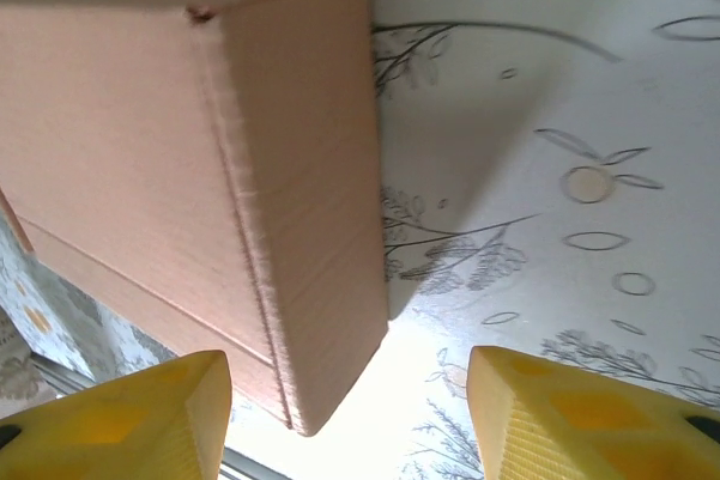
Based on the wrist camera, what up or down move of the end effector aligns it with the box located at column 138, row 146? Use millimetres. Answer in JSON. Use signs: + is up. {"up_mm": 41}
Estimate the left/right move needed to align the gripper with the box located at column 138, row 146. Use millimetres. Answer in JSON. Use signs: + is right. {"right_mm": -42}
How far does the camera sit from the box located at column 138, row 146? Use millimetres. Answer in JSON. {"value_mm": 94}
